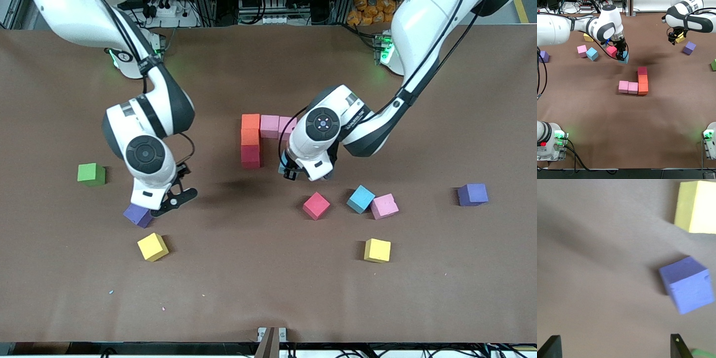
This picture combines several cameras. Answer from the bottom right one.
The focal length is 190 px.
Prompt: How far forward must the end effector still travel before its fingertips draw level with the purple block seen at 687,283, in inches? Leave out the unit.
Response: 4.5

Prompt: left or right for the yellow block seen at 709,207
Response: right

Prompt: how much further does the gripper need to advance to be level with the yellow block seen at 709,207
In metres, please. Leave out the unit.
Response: 0.087

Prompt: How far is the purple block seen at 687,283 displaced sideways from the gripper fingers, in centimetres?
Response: 10.0 right

